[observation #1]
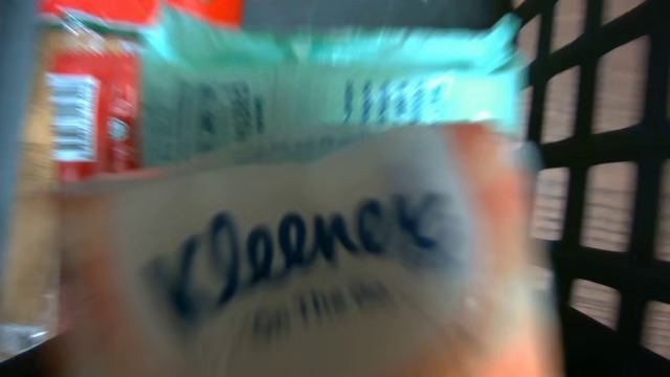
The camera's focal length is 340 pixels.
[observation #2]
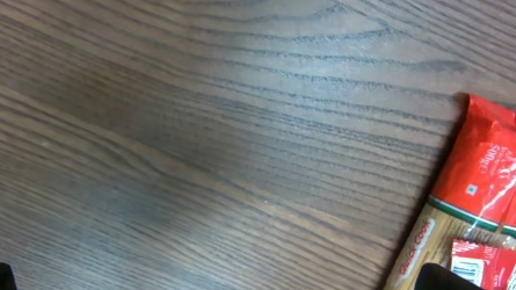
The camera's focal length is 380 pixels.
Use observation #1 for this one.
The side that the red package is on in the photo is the left.
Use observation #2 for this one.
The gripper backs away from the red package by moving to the left.
